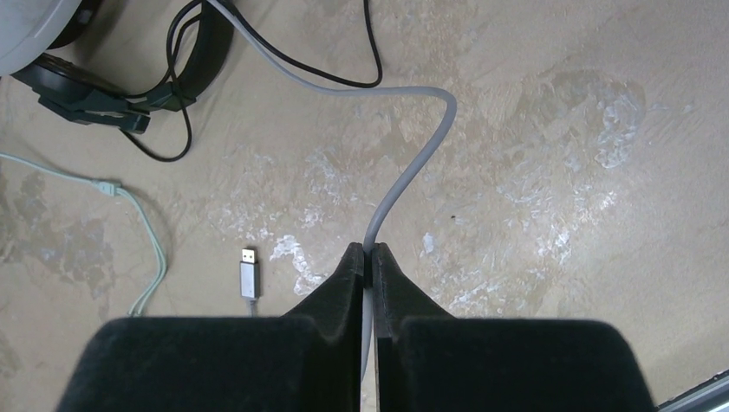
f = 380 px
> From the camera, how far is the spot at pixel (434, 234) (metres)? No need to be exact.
About 0.30 metres from the camera.
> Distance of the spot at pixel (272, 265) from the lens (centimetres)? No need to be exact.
34 centimetres, roughly.
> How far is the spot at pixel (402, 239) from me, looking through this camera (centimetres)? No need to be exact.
Estimated at 30 centimetres.
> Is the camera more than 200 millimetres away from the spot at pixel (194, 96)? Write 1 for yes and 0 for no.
1
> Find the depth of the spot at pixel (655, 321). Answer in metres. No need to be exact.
Roughly 0.27 metres from the viewpoint.
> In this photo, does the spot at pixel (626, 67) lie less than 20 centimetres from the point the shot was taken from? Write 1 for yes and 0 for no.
0
